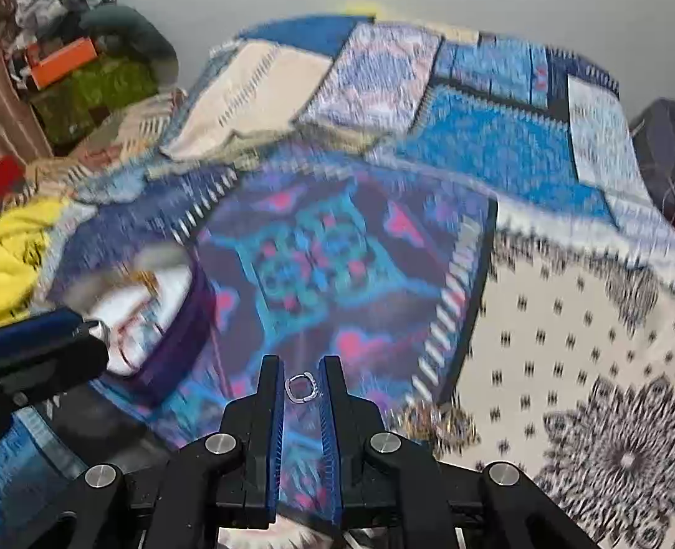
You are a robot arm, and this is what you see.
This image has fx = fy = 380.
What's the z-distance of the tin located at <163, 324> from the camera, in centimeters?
~19.9 cm.
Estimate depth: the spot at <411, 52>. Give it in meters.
~0.572 m.
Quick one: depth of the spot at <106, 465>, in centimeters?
~6.1 cm.
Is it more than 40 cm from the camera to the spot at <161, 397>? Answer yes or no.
No.
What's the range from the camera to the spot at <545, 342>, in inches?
~7.8 in.
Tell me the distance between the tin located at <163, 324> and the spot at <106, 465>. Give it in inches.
~5.8 in.
